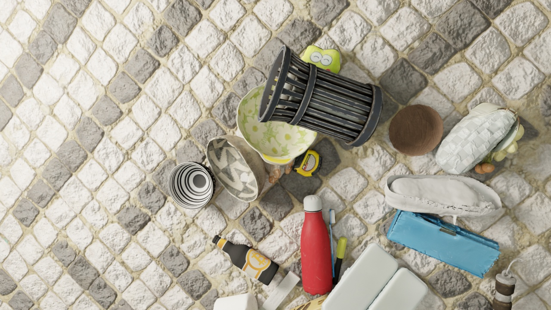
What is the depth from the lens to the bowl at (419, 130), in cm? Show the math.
Opposite edges: (388, 130), (443, 130)
Actual size across the view ~ 12.2 cm
Size in pixels = 443 - 388 = 55 px
Focal length ~ 390 px
Depth = focal length * actual size / size in pixels = 390 * 12.2 / 55 = 86.5 cm
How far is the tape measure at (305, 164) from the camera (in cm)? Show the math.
Opposite edges: (293, 162), (321, 162)
Actual size across the view ~ 6.7 cm
Size in pixels = 321 - 293 = 28 px
Depth = focal length * actual size / size in pixels = 390 * 6.7 / 28 = 93.3 cm
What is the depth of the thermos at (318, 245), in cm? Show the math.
Opposite edges: (312, 195), (318, 294)
Actual size across the view ~ 24.2 cm
Size in pixels = sqrt((318 - 312)**2 + (294 - 195)**2) = 99 px
Depth = focal length * actual size / size in pixels = 390 * 24.2 / 99 = 95.3 cm
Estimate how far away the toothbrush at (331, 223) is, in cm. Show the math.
Opposite edges: (332, 209), (332, 277)
Actual size across the view ~ 16.7 cm
Size in pixels = 277 - 209 = 68 px
Depth = focal length * actual size / size in pixels = 390 * 16.7 / 68 = 95.8 cm
